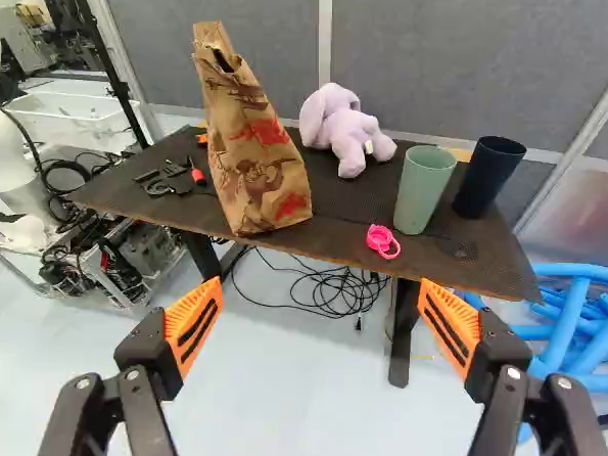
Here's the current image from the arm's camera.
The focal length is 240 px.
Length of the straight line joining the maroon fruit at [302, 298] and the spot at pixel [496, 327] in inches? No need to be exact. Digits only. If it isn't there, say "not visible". not visible
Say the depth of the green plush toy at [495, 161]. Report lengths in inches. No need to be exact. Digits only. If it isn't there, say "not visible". not visible
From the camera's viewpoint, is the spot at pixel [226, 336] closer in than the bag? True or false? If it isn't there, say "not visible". false
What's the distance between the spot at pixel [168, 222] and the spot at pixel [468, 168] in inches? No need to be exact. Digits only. 28
